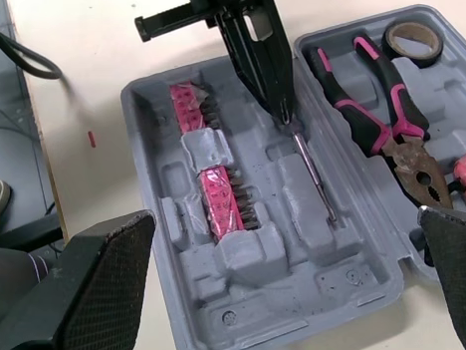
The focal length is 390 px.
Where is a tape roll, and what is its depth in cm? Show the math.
Position in the image: (405, 36)
Edge pixels: (383, 34), (442, 51)
Size in pixels = √((442 - 383)² + (51 - 34)²) = 61 px
Actual size ≈ 4.5 cm
Distance from the camera = focal length × actual size / size in pixels = 390 × 4.5 / 61 = 28.8 cm
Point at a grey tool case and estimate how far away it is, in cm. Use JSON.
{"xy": [255, 292], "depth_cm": 21.2}
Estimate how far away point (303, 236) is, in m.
0.219
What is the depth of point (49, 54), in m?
0.341
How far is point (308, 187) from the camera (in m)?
0.236
